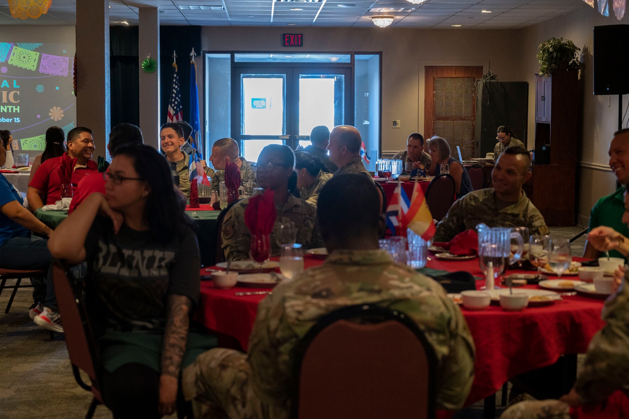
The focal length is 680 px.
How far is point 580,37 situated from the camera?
34.7 feet

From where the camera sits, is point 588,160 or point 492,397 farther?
point 588,160

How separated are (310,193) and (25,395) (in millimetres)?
2257

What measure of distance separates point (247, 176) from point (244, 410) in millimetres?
4460

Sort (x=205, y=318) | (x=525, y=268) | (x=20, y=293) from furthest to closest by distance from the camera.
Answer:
(x=20, y=293), (x=525, y=268), (x=205, y=318)

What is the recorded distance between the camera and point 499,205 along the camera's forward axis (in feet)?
11.6

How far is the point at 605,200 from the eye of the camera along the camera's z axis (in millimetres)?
3402

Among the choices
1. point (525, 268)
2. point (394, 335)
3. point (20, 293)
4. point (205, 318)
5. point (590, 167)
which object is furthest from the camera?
point (590, 167)

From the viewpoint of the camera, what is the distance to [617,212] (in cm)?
330

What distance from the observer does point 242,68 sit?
1372 cm

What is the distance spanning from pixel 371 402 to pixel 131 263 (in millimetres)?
1126

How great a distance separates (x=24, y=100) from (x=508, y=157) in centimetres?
1190

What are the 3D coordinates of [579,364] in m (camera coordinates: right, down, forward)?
(1.62, 0.95, 4.13)

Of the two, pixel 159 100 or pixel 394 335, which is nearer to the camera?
pixel 394 335

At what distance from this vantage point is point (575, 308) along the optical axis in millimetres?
2141

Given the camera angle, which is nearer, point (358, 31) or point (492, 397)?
point (492, 397)

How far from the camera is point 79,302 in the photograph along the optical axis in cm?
213

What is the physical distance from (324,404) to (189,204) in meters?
4.09

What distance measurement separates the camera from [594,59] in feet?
26.3

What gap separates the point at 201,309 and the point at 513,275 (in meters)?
1.20

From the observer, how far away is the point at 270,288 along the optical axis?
2.44 meters

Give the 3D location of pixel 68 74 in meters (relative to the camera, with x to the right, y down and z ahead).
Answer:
(-4.76, -2.61, 13.29)

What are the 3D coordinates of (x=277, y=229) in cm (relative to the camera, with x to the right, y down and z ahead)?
(-15, 8, 278)
